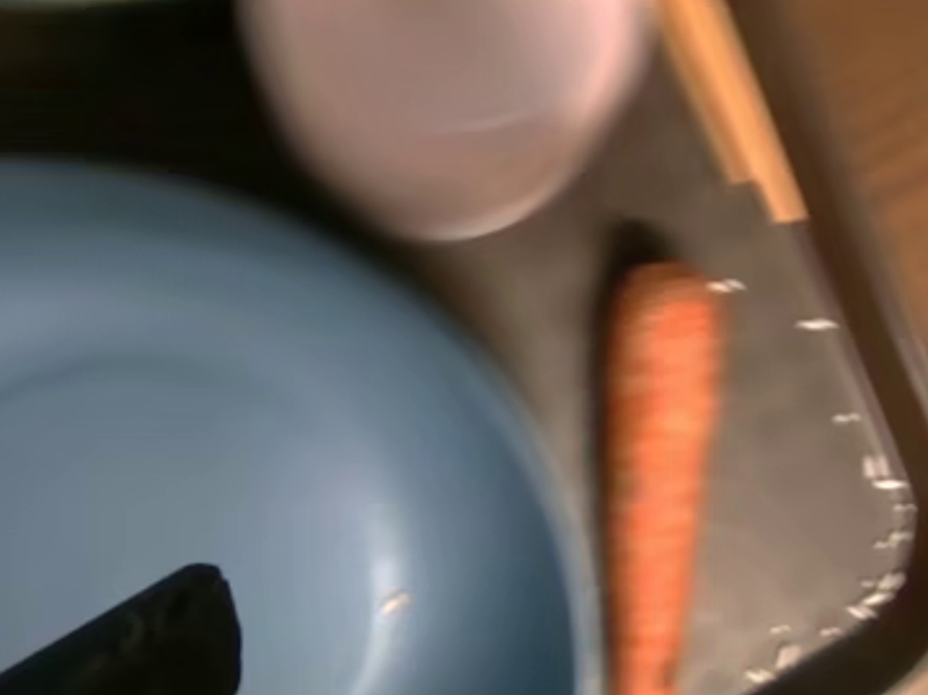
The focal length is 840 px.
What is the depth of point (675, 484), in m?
0.20
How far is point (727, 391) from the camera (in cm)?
22.5
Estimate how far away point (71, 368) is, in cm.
19.2
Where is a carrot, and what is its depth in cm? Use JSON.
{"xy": [665, 321], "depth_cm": 19.2}
